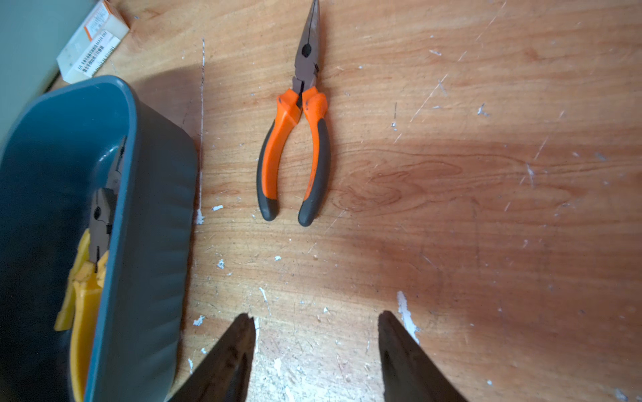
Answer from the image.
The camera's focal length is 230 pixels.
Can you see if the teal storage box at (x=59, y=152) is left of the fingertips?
yes
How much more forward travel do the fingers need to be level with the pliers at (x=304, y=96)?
~112 mm
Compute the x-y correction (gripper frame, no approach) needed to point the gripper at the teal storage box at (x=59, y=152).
left: 256 mm and up: 24 mm
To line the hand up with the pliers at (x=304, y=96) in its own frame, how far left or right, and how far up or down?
left: 9 mm and up: 75 mm
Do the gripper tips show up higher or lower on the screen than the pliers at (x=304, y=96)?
lower
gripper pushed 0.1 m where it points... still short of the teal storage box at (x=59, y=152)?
yes
